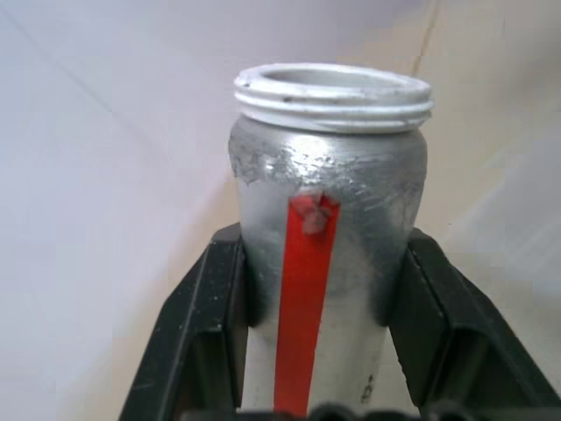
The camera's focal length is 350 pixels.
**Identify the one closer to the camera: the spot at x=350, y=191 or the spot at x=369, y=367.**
Pretty sure it's the spot at x=350, y=191.

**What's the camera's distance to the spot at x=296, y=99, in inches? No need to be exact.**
Roughly 2 inches.

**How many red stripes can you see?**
There is one red stripe.

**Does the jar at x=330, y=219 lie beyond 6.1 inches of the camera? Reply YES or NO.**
NO

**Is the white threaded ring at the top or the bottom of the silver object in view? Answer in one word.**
Top

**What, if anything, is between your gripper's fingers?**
A silvery cylindrical container is between my gripper's fingers.

